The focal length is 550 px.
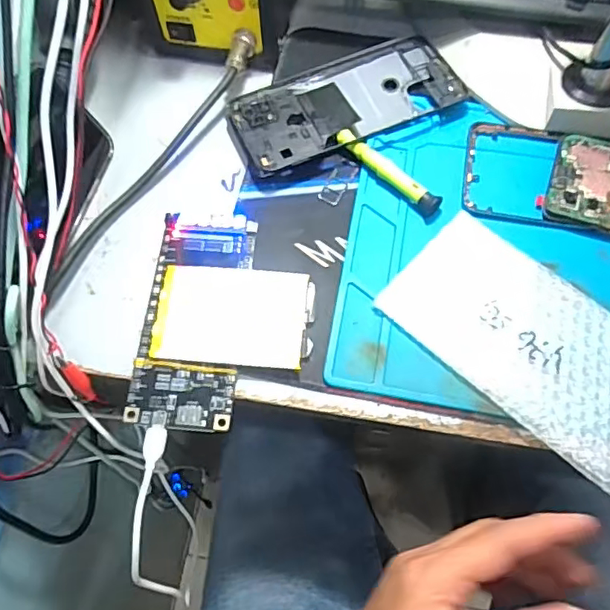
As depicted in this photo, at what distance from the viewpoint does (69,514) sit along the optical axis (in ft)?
1.693

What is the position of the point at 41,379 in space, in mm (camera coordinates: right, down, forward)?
(-162, 45, 338)

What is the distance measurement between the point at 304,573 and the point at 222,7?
0.434 m

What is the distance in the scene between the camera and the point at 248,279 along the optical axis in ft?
1.140

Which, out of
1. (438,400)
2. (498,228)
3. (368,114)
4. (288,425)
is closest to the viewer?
(438,400)

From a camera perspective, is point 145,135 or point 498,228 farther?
point 145,135

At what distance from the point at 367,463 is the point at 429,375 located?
681 millimetres

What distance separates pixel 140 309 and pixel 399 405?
17.1cm

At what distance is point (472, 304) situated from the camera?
1.108ft

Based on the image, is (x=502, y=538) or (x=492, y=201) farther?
(x=492, y=201)

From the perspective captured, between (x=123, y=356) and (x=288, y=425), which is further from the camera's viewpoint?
(x=288, y=425)

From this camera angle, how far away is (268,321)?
13.24 inches

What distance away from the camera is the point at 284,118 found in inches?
15.55

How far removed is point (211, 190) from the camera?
1.272 ft

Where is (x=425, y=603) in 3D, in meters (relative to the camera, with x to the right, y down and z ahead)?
(0.054, 0.132, 0.244)

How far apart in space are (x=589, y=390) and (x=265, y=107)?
0.283 meters

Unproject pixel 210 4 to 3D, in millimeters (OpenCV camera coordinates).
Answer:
(-67, -216, 395)

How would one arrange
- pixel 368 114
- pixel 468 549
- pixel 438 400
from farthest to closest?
pixel 368 114
pixel 438 400
pixel 468 549

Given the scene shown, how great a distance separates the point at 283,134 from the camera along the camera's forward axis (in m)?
0.388

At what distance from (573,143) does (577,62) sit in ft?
0.176

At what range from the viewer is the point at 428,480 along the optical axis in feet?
3.132

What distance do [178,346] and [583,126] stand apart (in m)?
0.309

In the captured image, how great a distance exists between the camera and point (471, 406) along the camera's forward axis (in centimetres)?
31.8
